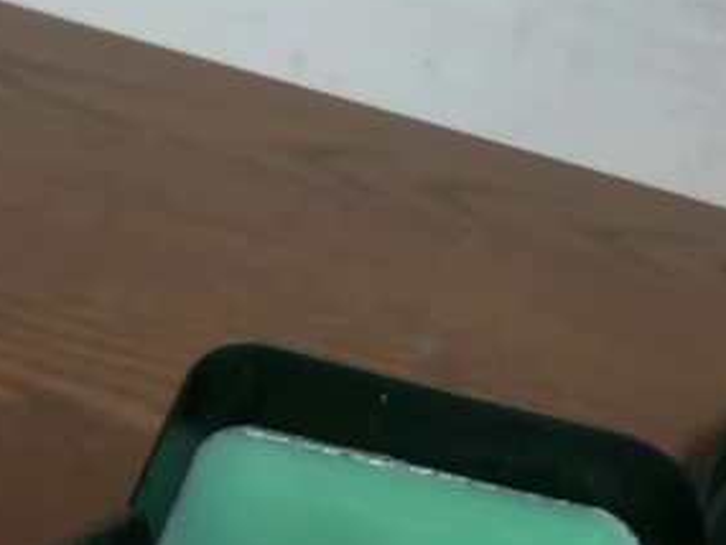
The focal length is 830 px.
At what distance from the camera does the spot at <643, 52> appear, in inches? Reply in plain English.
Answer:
From the lens, the spot at <643, 52> is about 21.8 inches away.
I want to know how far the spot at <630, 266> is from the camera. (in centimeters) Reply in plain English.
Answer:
The depth of the spot at <630, 266> is 50.3 centimeters.
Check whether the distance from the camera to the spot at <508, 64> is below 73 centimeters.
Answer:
yes
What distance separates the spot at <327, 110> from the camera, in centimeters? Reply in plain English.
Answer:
In this image, the depth of the spot at <327, 110> is roughly 57.3 centimeters.
